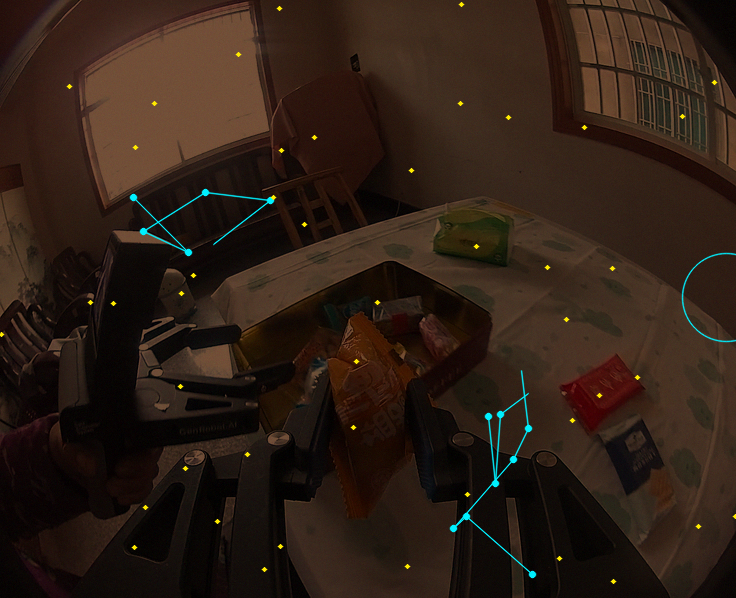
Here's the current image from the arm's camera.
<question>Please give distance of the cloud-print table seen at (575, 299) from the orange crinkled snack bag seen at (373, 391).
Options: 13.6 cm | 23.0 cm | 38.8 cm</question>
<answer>38.8 cm</answer>
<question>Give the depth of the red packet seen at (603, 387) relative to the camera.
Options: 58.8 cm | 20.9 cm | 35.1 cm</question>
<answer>20.9 cm</answer>
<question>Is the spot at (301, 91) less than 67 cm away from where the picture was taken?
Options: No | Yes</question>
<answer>No</answer>
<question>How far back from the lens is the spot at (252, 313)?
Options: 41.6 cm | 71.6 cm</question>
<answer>41.6 cm</answer>
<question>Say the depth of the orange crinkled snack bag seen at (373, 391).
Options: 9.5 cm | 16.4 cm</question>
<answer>9.5 cm</answer>
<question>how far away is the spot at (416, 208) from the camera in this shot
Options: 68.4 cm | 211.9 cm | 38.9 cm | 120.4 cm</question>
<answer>211.9 cm</answer>
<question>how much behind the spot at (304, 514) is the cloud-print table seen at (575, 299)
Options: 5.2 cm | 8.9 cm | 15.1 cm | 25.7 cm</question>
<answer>15.1 cm</answer>
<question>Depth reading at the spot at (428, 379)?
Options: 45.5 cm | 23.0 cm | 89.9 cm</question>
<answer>23.0 cm</answer>
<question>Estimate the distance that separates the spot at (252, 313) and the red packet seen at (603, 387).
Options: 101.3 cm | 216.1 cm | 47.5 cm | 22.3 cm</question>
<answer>47.5 cm</answer>
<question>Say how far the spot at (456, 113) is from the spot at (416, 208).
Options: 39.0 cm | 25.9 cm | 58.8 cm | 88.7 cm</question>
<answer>88.7 cm</answer>
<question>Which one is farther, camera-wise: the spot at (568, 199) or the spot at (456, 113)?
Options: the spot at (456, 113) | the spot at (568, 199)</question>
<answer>the spot at (456, 113)</answer>
